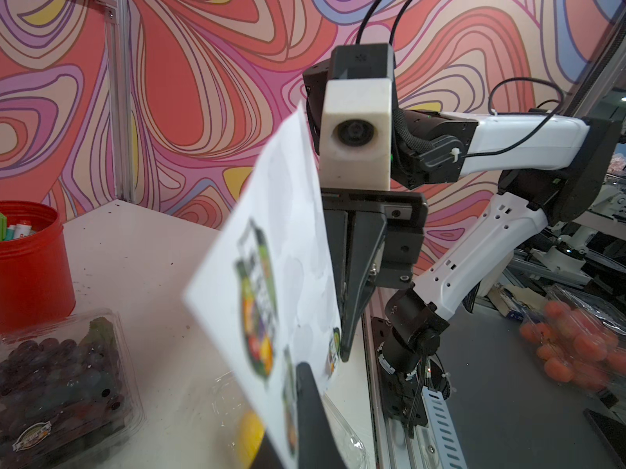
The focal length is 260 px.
the surface at (553,291) observed depth = 0.642 meters
est. distance the surface at (553,291) to the surface at (151,230) = 0.967 meters
depth of the surface at (166,131) = 0.689 meters
the surface at (348,325) vs the surface at (112,117) farther = the surface at (112,117)
the surface at (151,230) depth (from camera) = 0.641 meters
direct distance the surface at (348,325)–the surface at (482,17) = 0.671 meters
depth reading for the surface at (45,77) = 0.487 meters
the surface at (482,17) depth value = 0.534 meters
